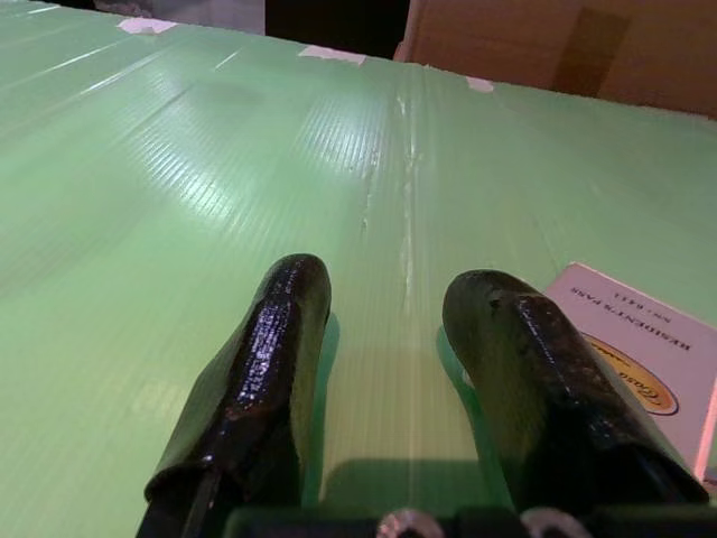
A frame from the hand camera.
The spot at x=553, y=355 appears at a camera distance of 6.7 cm.
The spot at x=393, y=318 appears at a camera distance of 12.9 cm.
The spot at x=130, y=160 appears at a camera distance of 18.3 cm.
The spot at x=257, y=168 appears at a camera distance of 19.3 cm.
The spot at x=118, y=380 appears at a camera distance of 10.0 cm.
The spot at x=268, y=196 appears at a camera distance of 17.5 cm.
